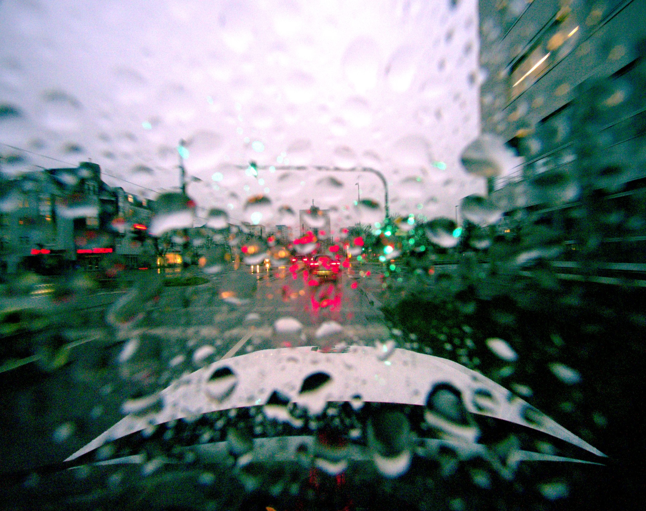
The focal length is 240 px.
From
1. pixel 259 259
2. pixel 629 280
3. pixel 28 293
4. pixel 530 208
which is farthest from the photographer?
pixel 259 259

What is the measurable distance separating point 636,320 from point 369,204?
322 inches

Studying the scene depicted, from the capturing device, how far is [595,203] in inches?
334

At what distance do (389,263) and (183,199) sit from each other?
1239 cm

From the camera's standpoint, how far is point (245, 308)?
722cm

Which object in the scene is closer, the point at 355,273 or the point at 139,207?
the point at 355,273

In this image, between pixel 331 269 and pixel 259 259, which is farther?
pixel 259 259

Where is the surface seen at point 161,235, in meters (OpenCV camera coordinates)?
(-7.93, -0.87, 11.54)

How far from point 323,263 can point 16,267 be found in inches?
399

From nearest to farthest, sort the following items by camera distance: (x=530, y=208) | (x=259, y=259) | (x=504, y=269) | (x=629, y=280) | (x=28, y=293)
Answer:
(x=28, y=293) → (x=629, y=280) → (x=530, y=208) → (x=504, y=269) → (x=259, y=259)

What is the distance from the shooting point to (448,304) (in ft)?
20.1

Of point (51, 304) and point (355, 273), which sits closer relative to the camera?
point (51, 304)

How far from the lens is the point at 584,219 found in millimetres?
8790

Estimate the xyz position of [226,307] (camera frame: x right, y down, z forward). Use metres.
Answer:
(-3.04, 1.57, 7.26)

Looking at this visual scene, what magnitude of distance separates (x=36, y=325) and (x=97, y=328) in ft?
4.19

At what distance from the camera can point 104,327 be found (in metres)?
5.40

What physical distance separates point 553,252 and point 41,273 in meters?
15.6

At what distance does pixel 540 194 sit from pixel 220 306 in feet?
45.3

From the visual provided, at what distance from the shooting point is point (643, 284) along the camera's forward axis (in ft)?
23.6

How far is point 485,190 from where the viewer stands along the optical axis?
46.5 feet

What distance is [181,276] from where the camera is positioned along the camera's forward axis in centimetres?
1672

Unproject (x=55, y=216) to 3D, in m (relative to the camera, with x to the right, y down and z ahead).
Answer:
(-46.25, -6.26, 41.05)

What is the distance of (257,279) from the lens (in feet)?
151
